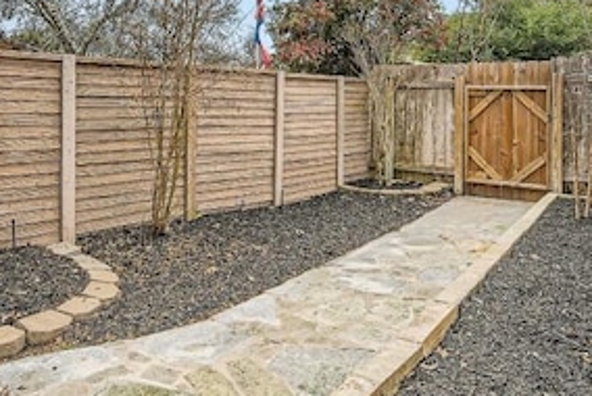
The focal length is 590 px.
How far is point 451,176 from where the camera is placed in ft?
31.3

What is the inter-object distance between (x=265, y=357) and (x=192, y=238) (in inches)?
98.2

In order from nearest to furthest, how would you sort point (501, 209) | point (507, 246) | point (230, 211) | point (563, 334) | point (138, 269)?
point (563, 334), point (138, 269), point (507, 246), point (230, 211), point (501, 209)

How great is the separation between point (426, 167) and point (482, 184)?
84cm

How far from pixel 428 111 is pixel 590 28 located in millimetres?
6272

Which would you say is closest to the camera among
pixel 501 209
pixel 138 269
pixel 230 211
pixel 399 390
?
pixel 399 390

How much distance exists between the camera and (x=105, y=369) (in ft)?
8.97

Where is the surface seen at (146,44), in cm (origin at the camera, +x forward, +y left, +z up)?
(521, 138, 143)

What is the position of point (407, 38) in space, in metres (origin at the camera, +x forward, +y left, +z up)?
(10.39, -1.84, 2.77)

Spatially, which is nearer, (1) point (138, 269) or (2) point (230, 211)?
(1) point (138, 269)

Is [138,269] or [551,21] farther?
[551,21]

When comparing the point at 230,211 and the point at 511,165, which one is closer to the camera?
the point at 230,211

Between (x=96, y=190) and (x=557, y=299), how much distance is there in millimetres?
3413

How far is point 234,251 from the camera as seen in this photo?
5.10 m

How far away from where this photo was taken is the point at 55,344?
2980 millimetres

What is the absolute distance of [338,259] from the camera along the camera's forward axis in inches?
198

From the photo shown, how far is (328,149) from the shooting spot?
8560mm

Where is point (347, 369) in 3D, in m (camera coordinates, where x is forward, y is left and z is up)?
(2.96, -0.20, -0.77)

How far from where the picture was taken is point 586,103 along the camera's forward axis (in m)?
8.22

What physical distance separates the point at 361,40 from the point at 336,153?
241 cm

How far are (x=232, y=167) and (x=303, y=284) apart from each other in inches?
104

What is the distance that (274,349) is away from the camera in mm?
3153

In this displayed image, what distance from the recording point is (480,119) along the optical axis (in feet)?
30.0
